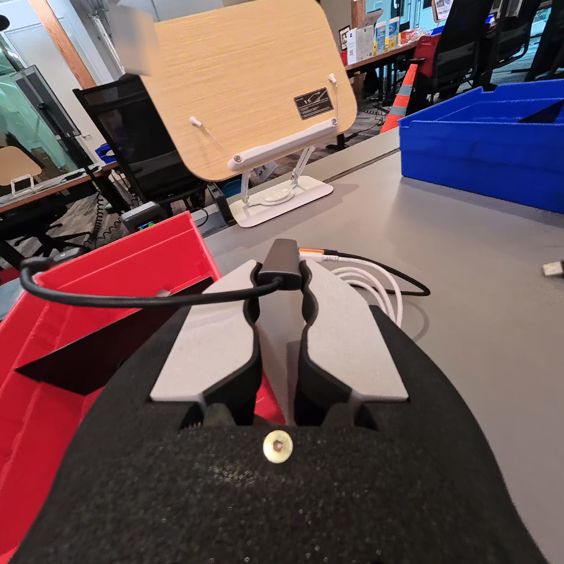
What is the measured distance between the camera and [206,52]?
1.225 feet

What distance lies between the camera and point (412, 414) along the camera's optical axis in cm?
5.8

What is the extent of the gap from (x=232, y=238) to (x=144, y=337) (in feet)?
0.863

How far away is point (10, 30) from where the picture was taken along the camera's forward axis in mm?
3719

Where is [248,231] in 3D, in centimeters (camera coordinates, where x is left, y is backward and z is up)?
(6.8, -48.0, 10.2)

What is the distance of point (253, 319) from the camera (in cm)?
10.5

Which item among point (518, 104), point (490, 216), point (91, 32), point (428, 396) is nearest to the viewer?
point (428, 396)

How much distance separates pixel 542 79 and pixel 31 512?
8.712 feet

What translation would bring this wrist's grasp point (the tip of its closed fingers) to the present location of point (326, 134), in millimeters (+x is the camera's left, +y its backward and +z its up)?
(-83, -291, 260)

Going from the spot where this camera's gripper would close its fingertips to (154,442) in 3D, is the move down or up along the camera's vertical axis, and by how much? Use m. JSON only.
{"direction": "down", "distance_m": 0.046}

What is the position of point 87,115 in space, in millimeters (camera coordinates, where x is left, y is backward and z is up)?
(3605, -4376, 3072)

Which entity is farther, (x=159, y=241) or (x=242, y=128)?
(x=242, y=128)

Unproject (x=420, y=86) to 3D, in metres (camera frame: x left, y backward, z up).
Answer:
(-1.375, -2.345, 1.940)

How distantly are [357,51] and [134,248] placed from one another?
113.13 inches

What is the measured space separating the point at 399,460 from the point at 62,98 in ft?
21.727

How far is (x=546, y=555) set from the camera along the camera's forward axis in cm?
12.4

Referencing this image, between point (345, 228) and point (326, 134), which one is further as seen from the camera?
point (326, 134)

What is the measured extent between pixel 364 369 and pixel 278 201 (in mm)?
510

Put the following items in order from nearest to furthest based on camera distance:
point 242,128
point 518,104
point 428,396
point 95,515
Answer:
1. point 95,515
2. point 428,396
3. point 242,128
4. point 518,104

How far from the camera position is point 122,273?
0.343 m

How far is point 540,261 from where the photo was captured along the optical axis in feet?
0.843

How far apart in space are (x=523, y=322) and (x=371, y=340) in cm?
23.4

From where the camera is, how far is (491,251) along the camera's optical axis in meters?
0.285

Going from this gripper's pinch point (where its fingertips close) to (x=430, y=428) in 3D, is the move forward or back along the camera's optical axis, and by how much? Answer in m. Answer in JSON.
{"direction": "back", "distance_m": 0.087}

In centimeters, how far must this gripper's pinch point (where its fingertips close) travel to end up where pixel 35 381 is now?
27.6

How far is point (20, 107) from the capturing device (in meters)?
3.863

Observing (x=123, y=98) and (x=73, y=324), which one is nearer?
(x=73, y=324)
